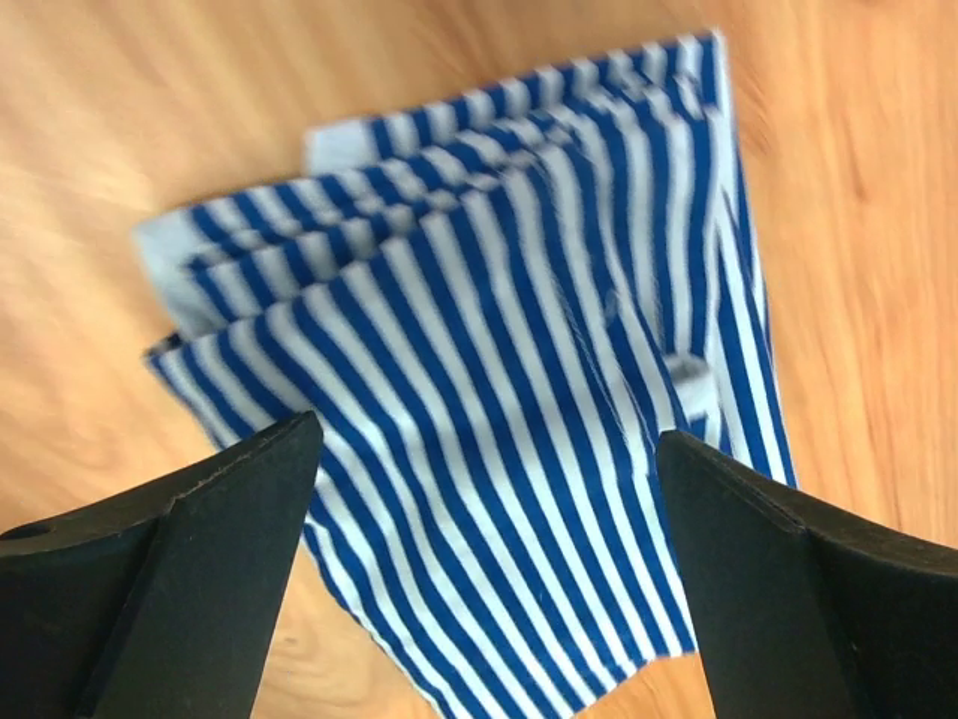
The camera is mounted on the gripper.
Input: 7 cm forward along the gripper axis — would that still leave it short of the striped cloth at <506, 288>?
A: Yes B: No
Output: B: No
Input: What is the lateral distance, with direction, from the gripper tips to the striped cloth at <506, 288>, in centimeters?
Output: right 0.5 cm
